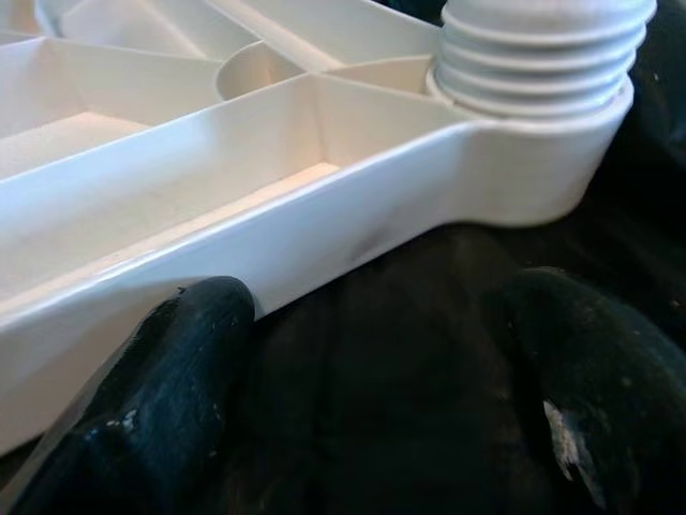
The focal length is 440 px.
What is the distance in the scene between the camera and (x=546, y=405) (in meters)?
0.079

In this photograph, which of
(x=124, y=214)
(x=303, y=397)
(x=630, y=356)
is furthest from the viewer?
(x=124, y=214)

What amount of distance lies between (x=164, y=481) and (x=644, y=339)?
7.3cm

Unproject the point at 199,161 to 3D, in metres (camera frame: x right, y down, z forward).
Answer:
(-0.044, -0.028, 0.130)

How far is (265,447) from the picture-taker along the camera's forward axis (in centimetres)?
8.4

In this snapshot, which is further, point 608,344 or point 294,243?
point 294,243

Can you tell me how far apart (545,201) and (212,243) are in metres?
0.087

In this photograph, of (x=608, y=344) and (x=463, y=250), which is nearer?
(x=608, y=344)

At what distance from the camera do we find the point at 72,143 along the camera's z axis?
180 millimetres

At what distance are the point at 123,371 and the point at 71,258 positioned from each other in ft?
0.271

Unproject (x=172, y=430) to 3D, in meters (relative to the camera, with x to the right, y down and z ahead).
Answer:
(-0.025, 0.026, 0.063)

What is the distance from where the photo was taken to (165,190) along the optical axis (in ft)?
0.426

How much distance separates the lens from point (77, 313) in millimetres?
76

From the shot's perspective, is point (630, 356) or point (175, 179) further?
point (175, 179)

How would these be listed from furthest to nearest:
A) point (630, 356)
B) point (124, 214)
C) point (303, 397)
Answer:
point (124, 214) > point (303, 397) > point (630, 356)

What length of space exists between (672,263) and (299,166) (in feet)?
0.362

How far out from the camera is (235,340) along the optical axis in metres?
0.082

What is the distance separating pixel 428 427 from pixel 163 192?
3.89 inches

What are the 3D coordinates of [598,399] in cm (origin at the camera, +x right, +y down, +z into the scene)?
(3.9, 2.3, 6.7)

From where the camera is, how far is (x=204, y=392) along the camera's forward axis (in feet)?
0.232

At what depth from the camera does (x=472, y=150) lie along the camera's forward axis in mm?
108

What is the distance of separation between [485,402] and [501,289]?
0.029 m

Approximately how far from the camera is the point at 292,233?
0.311 ft
